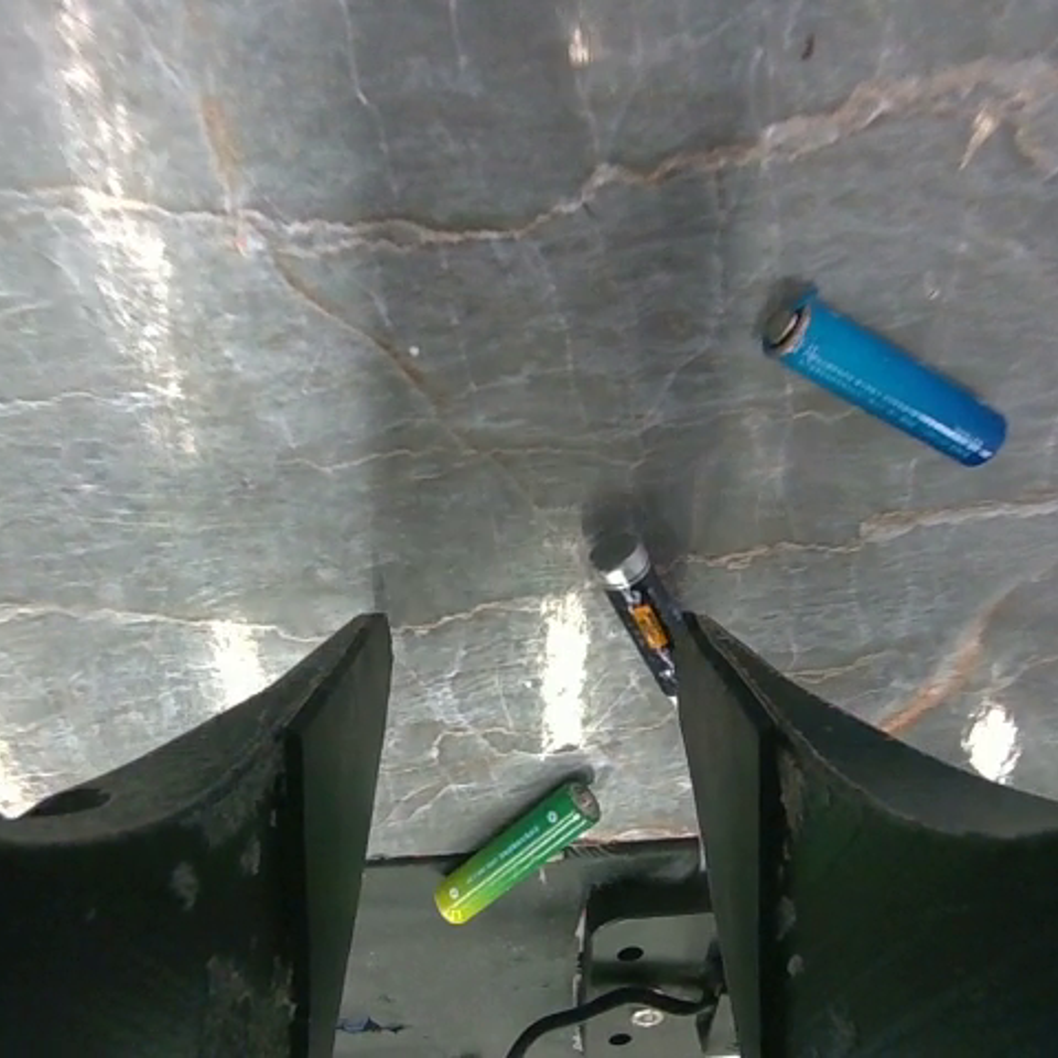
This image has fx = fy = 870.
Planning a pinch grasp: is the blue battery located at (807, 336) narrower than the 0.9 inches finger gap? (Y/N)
Y
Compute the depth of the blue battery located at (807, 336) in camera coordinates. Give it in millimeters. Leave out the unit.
124
